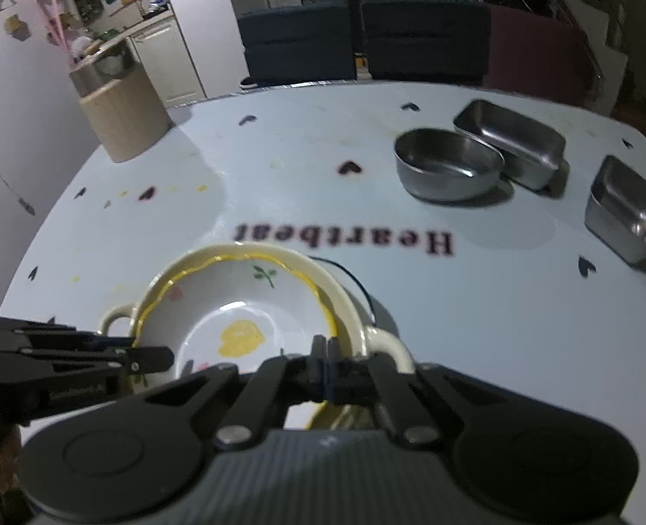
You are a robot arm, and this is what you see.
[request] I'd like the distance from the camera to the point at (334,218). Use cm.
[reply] roughly 32.0 centimetres
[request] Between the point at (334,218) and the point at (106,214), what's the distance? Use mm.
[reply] roughly 360 millimetres
